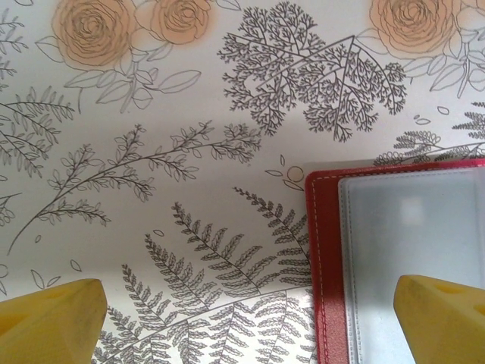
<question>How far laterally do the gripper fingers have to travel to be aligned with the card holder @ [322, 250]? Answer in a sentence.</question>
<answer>With respect to the gripper tips, the lateral displacement of the card holder @ [322, 250] is 33 mm right.</answer>
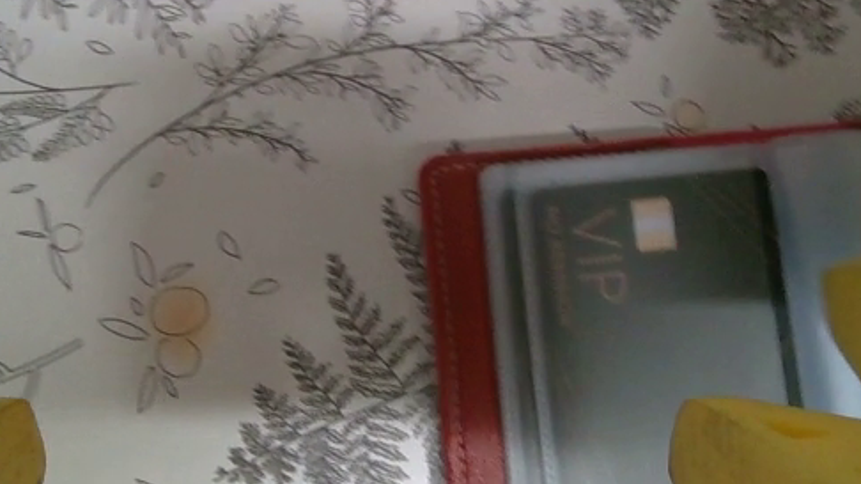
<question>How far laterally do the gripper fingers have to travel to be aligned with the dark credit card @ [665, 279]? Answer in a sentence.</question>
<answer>With respect to the gripper tips, the lateral displacement of the dark credit card @ [665, 279] is 61 mm right.</answer>
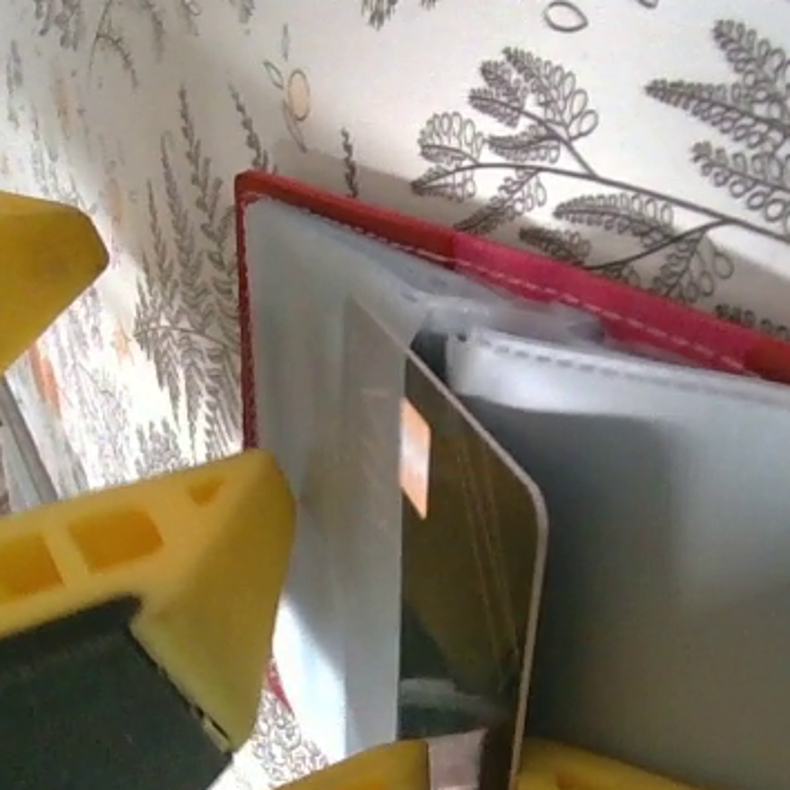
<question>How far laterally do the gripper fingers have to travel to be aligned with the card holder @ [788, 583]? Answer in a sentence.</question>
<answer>With respect to the gripper tips, the lateral displacement of the card holder @ [788, 583] is 23 mm right.</answer>
